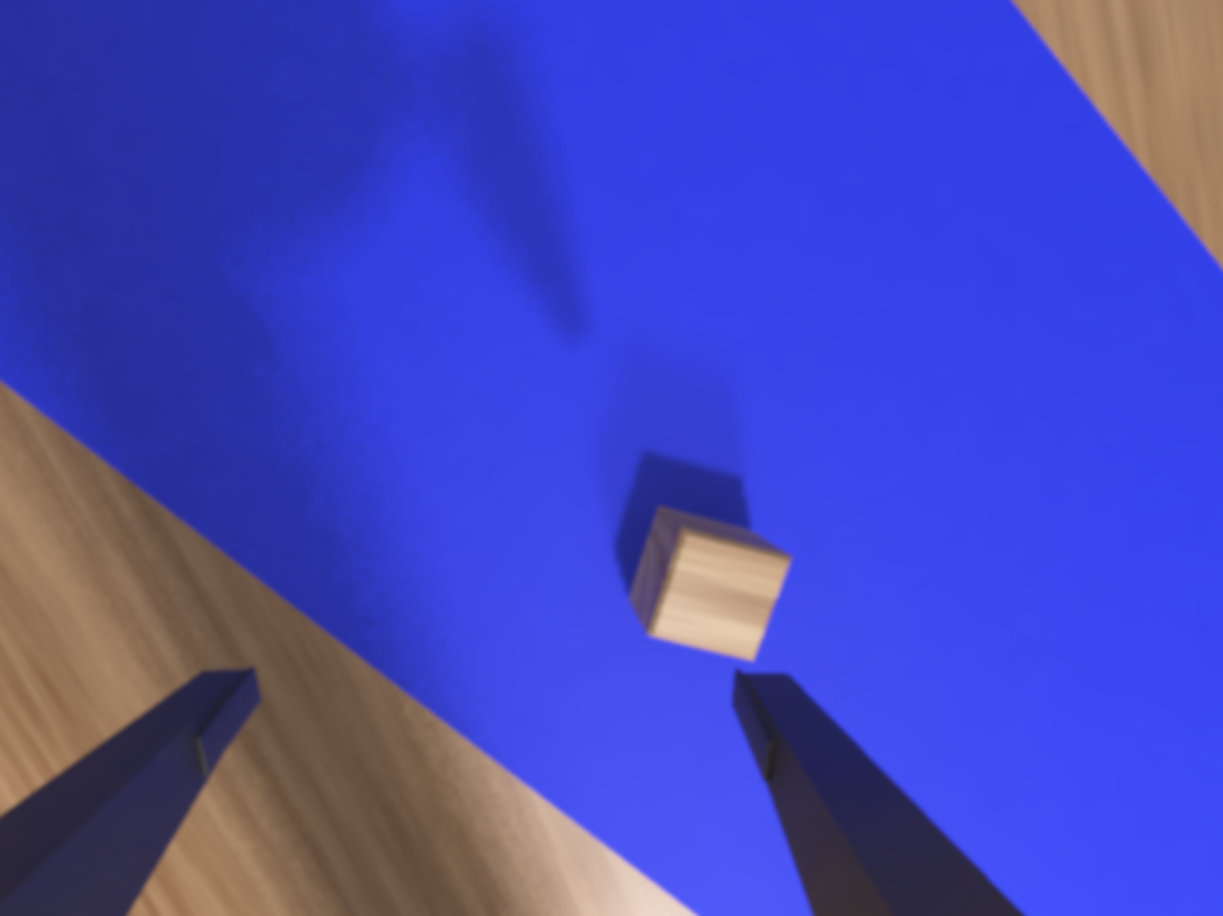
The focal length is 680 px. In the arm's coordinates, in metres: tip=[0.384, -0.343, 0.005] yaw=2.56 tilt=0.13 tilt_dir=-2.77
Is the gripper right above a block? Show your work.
Block: pixel (708, 584)
Going straight down, the gripper lands at: (497, 535)
Offset right in the image ~ 0.052 m
Offset up in the image ~ -0.006 m
Image right, in the arm's axes = (cos(yaw), sin(yaw)) = (cos(2.56), sin(2.56)) = (-0.836, 0.549)
Image up, in the arm's axes = (-sin(yaw), cos(yaw)) = (-0.549, -0.836)
Move = offset right * image right + offset up * image up = 0.052 * (-0.836, 0.549) + (-0.006) * (-0.549, -0.836) = (-0.040, 0.034) m
New position = tip + move = (0.384, -0.343) + (-0.040, 0.034) = (0.344, -0.309) m
Distance to move = sqrt((-0.040)**2 + 0.034**2) = 0.052 m
Lined up (within 0.02 m)? 0.052 >= 0.02, so no
